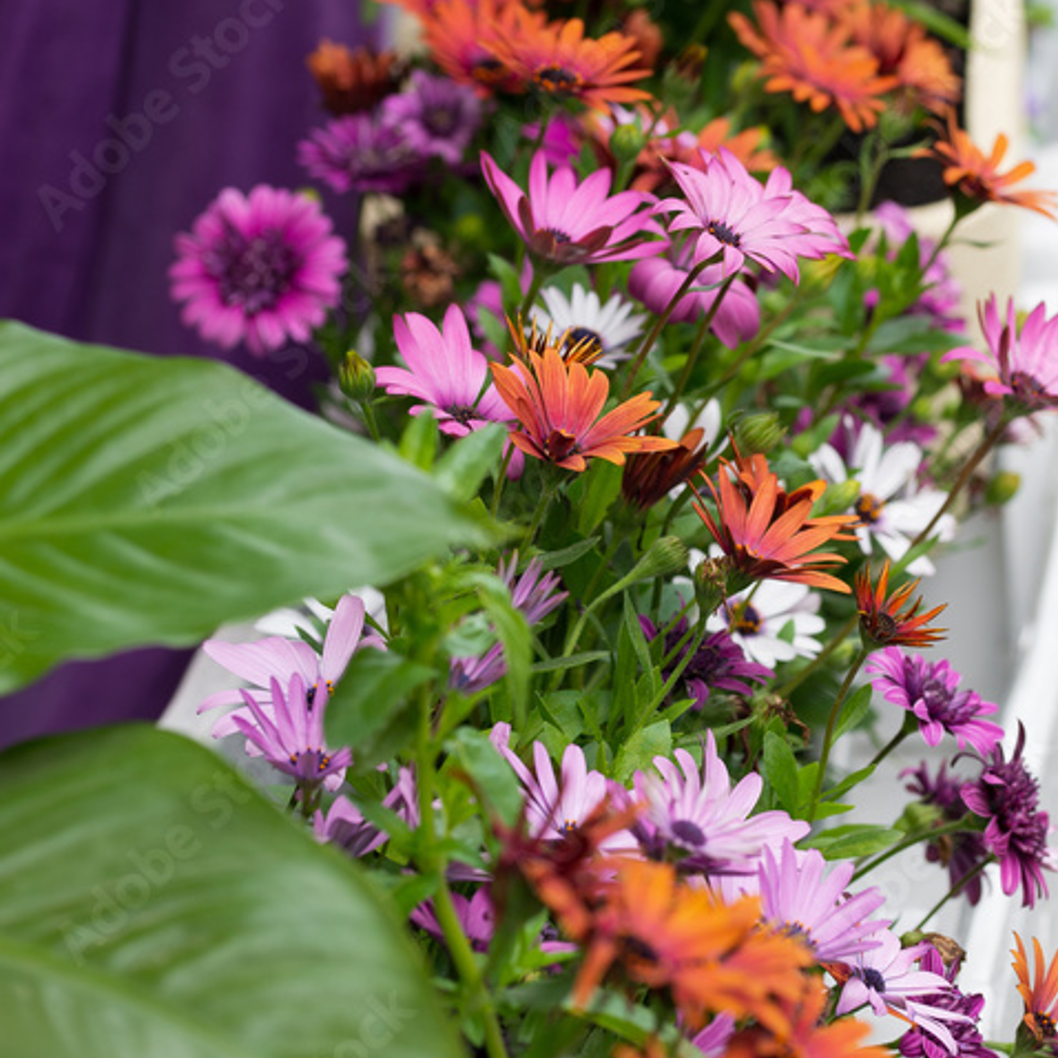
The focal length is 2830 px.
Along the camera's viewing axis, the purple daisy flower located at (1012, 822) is 86.4 centimetres out.
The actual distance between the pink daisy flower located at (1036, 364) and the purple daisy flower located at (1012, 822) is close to 14.7 centimetres.
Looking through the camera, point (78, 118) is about 120.7 centimetres away.
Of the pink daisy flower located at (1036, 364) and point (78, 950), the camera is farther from the pink daisy flower located at (1036, 364).
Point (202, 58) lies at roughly 122.7 centimetres from the camera.
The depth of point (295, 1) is 123.0 centimetres.
